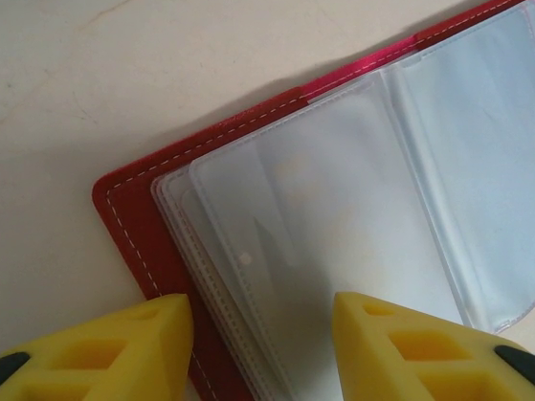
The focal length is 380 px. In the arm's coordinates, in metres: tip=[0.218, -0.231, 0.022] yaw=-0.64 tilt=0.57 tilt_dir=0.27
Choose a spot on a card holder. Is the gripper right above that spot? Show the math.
Card holder: at (408, 189)
Going straight down, the gripper lands at: (254, 305)
Gap right in the image ≈ 0.050 m
Gap up in the image ≈ 0.028 m
Image right, in the arm's axes = (cos(yaw), sin(yaw)) = (cos(-0.64), sin(-0.64)) = (0.802, -0.597)
Image up, in the arm's axes = (-sin(yaw), cos(yaw)) = (0.597, 0.802)
Move = gap right · image right + gap up · image up = 0.050 · (0.802, -0.597) + 0.028 · (0.597, 0.802) = (0.057, -0.007) m
Goal = tip + move = (0.218, -0.231) + (0.057, -0.007) = (0.275, -0.238) m
Distance to move = √(0.057² + (-0.007)²) = 0.057 m
Lined up (within 0.02 m)? 0.057 ≥ 0.02, so no
